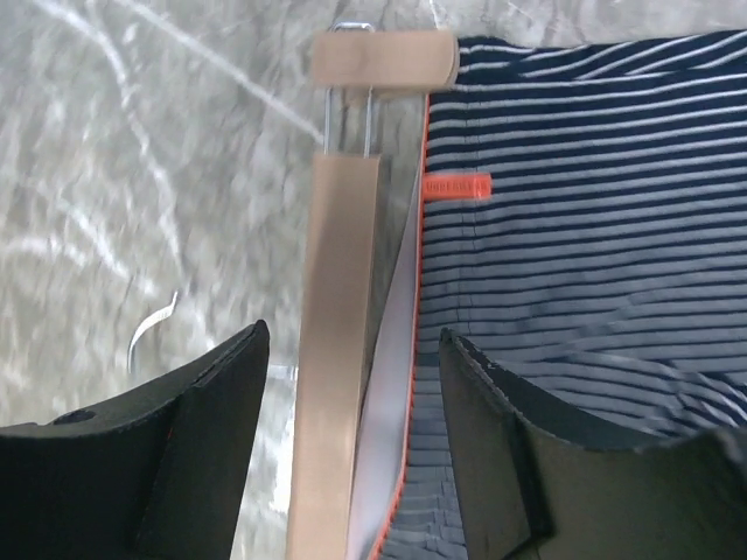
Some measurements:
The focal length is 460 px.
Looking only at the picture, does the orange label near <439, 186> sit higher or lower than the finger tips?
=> The orange label near <439, 186> is higher in the picture.
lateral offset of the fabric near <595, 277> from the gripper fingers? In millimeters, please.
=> From here, 103 mm right.
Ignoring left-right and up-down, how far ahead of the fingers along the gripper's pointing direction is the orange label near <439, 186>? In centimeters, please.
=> Around 7.9 cm forward.
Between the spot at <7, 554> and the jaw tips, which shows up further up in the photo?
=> The jaw tips are further up in the photo.
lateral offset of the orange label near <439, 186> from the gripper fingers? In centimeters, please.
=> Approximately 3.4 cm right.
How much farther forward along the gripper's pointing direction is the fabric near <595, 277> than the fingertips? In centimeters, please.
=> 4.8 cm.
